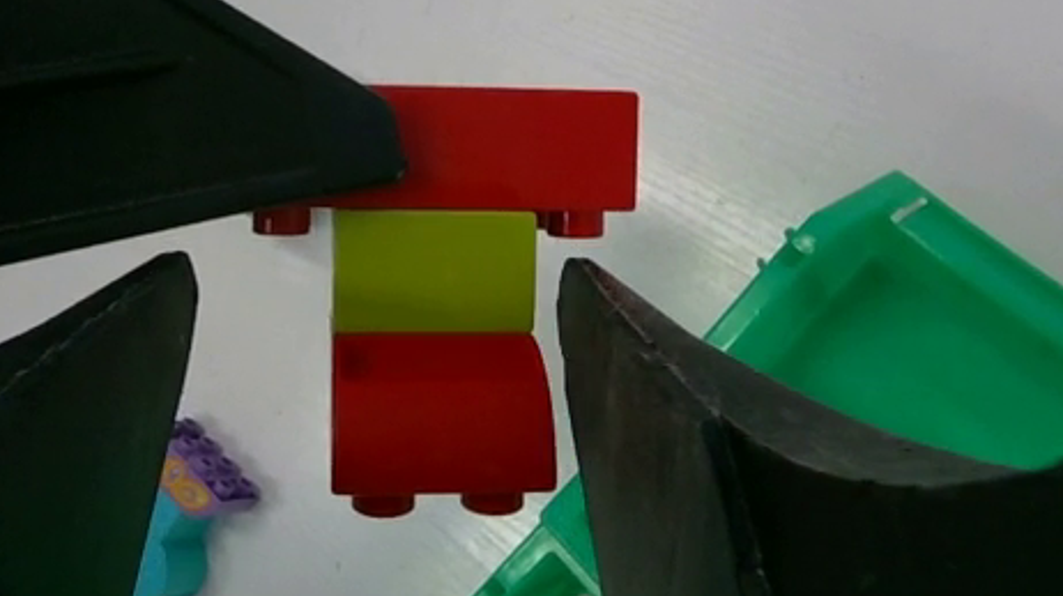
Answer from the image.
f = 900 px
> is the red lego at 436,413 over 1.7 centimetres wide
Yes.
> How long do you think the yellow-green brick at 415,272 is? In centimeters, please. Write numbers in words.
Three centimetres.
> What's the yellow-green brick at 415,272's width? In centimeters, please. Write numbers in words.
Two centimetres.
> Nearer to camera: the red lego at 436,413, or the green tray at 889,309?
The red lego.
